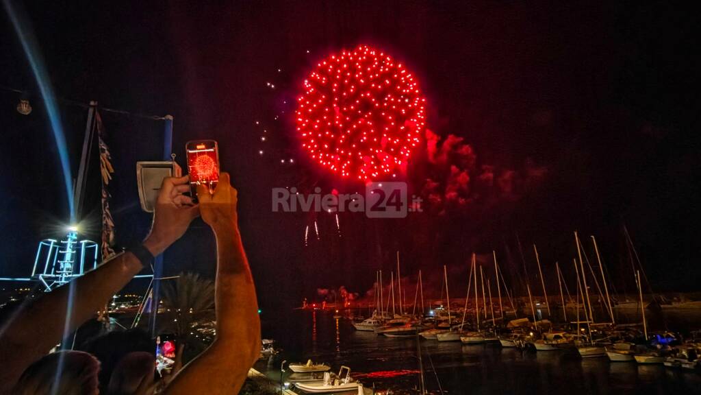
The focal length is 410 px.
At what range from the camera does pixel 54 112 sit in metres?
9.93

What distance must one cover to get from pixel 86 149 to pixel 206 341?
103 ft

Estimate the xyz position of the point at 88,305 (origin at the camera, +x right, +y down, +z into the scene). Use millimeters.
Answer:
(-1334, 549, 2064)

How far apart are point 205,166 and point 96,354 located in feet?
7.40

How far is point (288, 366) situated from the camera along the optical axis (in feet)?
137

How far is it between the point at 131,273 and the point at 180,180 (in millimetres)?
580

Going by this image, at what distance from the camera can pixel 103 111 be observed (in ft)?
33.8

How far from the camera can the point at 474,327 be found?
261 feet

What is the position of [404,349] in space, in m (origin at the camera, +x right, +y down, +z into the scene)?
(8.35, 23.57, 63.00)

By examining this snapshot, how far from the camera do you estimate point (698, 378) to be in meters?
36.9

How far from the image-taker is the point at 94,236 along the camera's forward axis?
16266 mm

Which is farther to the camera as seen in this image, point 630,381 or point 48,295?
point 630,381

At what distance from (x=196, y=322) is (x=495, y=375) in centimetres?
3079

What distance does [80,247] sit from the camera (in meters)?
16.5

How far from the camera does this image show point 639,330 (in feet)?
205

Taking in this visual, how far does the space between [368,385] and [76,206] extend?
34.5 metres

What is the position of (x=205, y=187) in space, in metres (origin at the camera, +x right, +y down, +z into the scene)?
(-0.77, -0.05, 2.16)

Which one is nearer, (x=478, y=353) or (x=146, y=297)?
(x=146, y=297)

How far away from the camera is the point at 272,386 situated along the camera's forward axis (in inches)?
962

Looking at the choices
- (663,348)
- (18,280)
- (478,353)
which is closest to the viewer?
(18,280)

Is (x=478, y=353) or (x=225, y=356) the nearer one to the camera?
(x=225, y=356)

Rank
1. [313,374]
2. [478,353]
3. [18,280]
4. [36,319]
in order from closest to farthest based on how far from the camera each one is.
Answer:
[36,319] → [18,280] → [313,374] → [478,353]

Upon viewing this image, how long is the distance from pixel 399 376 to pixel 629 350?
27898mm
